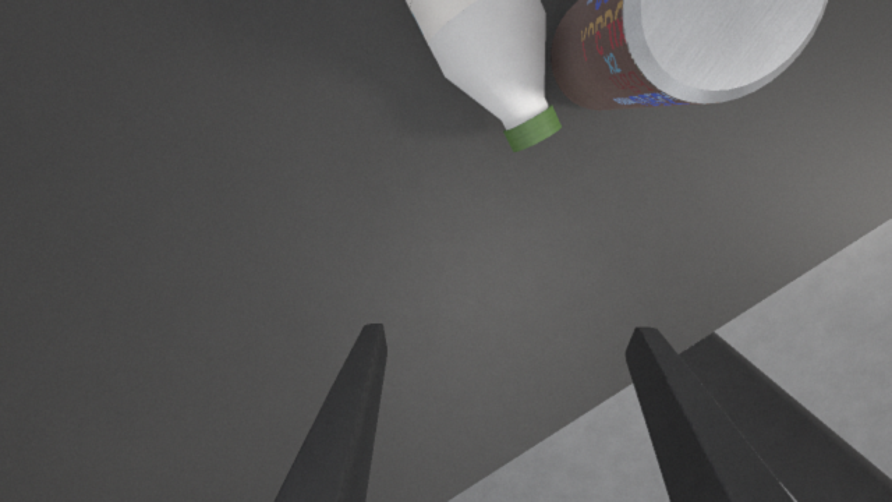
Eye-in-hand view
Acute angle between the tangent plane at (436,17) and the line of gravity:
45 degrees
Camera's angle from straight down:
18 degrees
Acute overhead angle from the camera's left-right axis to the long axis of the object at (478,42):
61 degrees
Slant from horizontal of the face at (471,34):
20 degrees
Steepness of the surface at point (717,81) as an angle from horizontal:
0 degrees
